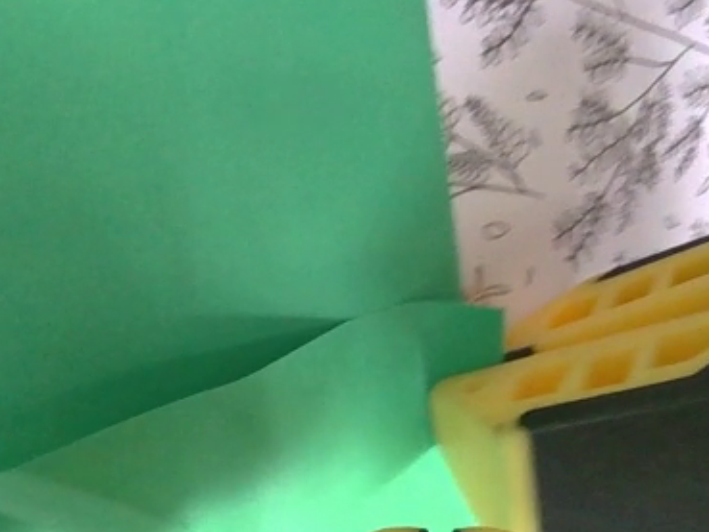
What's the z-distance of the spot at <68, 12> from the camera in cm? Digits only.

9.5

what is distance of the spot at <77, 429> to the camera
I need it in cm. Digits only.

10.3

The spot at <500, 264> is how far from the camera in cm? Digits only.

14.5

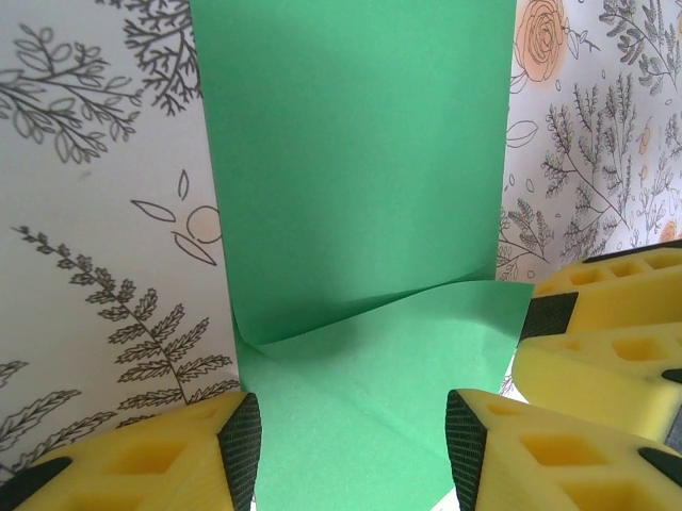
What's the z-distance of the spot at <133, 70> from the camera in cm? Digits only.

6.6

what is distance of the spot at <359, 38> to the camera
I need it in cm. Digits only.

9.1

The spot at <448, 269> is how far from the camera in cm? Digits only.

12.9

